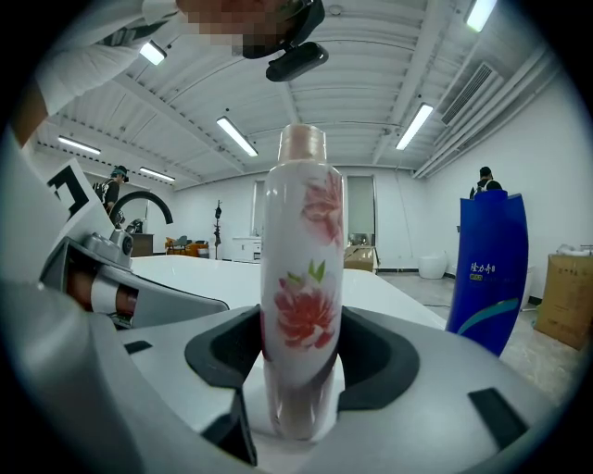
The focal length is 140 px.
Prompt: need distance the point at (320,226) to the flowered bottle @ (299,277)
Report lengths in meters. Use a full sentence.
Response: Measured point to point, the point at (320,226) and the flowered bottle @ (299,277) are 0.03 meters apart.

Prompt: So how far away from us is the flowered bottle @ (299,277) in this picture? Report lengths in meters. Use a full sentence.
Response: Looking through the camera, the flowered bottle @ (299,277) is about 0.08 meters away.

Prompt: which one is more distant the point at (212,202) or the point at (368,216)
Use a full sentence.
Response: In terms of distance to the camera, between the point at (212,202) and the point at (368,216) the larger belongs to the point at (212,202).

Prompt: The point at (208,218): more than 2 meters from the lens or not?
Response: Yes

